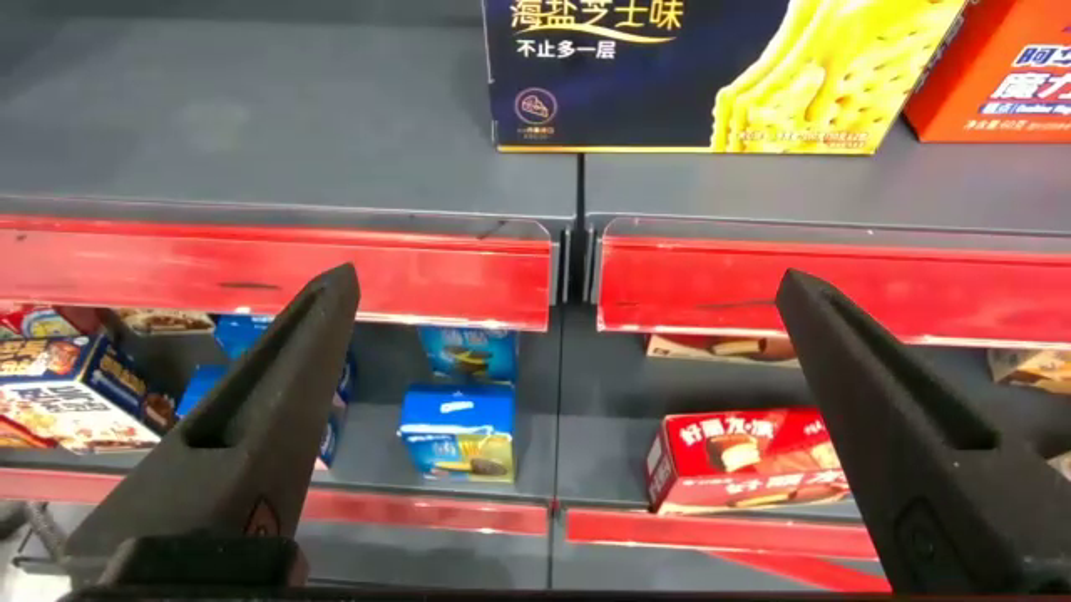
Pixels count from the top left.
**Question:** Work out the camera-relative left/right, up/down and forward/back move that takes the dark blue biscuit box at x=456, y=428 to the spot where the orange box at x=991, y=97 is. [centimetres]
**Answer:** 24.8 centimetres to the right, 19.2 centimetres up, 25.2 centimetres back

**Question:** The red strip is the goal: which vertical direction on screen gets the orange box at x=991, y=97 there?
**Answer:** down

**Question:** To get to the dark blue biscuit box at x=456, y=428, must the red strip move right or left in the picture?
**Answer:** left

